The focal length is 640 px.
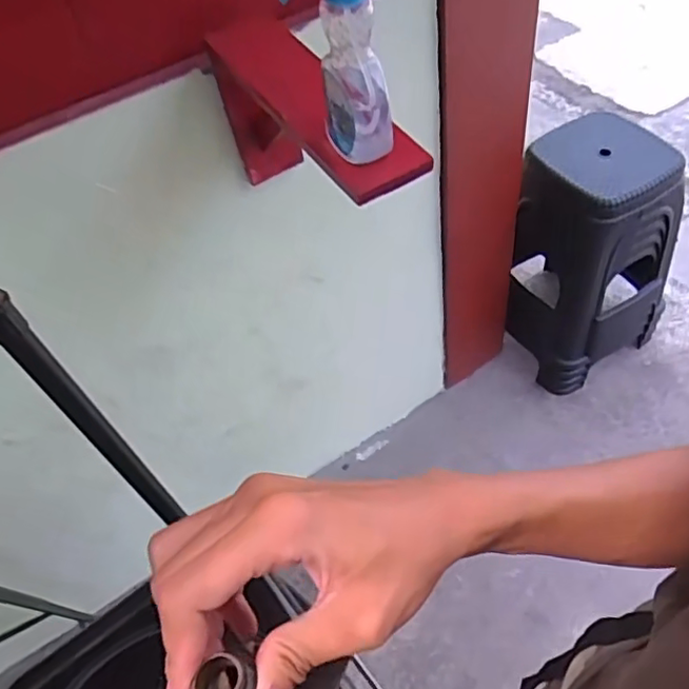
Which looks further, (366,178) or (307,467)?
(307,467)

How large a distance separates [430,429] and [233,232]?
84.6 cm

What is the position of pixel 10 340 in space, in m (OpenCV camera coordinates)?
(-0.196, -0.002, 0.389)

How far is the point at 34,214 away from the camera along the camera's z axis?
0.83 meters

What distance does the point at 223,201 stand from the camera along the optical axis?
938mm

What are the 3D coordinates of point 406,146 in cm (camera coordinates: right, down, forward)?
(6.1, -19.1, 62.4)

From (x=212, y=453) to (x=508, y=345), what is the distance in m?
0.85

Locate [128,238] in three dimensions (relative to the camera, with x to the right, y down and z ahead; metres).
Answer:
(-0.298, -0.146, 0.914)

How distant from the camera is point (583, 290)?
1.43 meters

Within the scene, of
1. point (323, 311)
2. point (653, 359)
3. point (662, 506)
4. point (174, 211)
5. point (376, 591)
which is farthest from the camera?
point (653, 359)

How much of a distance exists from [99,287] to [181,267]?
4.65 inches

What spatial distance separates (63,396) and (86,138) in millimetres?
482

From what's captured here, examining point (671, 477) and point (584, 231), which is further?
point (584, 231)

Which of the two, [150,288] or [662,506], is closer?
[662,506]

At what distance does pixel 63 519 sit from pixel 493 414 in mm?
1016

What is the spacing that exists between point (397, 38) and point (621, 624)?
867mm

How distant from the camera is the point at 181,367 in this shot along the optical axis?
1.12m

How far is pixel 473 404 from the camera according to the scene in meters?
1.66

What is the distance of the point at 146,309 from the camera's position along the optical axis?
100.0 cm

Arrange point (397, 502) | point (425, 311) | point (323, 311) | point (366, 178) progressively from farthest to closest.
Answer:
point (425, 311) > point (323, 311) > point (366, 178) > point (397, 502)

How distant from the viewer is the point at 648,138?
4.423 feet

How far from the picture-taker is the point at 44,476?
43.03 inches

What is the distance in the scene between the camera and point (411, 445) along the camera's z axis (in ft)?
5.25
